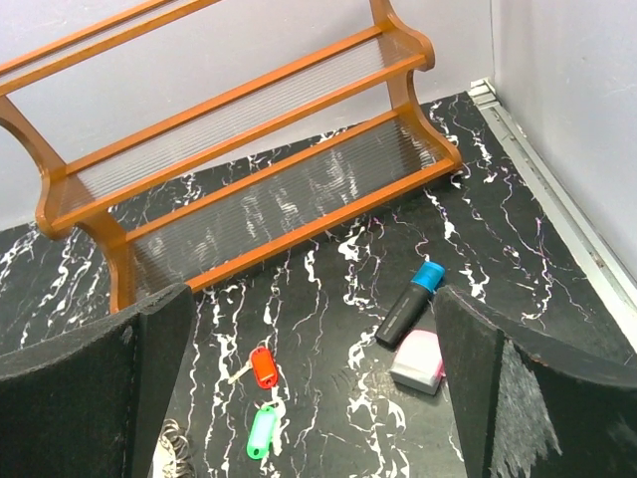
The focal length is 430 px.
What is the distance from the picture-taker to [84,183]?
0.56 m

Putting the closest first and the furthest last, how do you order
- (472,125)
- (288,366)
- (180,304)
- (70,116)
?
(180,304), (288,366), (472,125), (70,116)

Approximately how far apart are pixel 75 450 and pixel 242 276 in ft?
1.62

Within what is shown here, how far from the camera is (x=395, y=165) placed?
24.87 inches

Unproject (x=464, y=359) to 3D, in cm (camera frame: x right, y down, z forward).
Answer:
(4.0, 3.3, 11.5)

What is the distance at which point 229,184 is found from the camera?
0.71 m

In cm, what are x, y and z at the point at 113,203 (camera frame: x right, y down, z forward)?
(-23.0, -4.0, 49.2)

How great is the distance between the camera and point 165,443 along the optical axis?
0.44 meters

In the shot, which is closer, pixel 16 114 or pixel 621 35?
pixel 621 35

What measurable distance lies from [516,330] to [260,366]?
40.0 centimetres

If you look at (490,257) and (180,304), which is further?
(490,257)

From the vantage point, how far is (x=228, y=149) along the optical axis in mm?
496

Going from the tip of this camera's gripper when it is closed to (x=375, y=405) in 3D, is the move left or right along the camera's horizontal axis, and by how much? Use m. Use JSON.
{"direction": "right", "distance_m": 0.056}

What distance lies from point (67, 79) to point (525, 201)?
70.4 centimetres

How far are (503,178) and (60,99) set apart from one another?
2.286 ft

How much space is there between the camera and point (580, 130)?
461 mm

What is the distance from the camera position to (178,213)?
26.44 inches

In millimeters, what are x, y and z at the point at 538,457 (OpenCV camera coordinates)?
(39, 39, 75)

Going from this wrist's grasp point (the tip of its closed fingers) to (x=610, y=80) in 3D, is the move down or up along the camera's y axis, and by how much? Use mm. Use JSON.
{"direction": "up", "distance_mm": 165}

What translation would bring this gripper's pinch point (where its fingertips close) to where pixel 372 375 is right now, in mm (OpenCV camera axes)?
(56, 116, 273)

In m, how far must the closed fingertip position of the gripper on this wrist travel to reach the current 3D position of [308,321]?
0.35

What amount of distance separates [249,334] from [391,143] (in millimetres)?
364

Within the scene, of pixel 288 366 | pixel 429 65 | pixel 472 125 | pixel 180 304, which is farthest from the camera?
pixel 472 125

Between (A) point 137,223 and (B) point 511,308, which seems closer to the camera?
(B) point 511,308

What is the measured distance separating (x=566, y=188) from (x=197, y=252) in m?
0.51

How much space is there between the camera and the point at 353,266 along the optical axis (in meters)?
0.53

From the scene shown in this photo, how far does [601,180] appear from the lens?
1.466 ft
